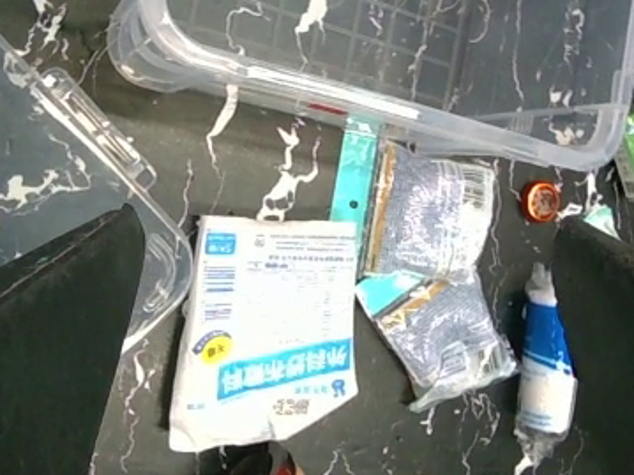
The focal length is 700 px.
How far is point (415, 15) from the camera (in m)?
0.402
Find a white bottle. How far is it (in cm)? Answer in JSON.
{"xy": [546, 401], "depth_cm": 40.6}
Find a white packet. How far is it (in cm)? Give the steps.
Pixel: (267, 366)
Edge pixels: (263, 221), (263, 440)
Size in pixels = 440 - 221 = 219 px
Real size ≈ 10.9 cm
Distance from the camera = focal length × real size / size in pixels = 700 × 10.9 / 219 = 34.8 cm
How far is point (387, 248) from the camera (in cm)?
38.0
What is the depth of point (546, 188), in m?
0.435
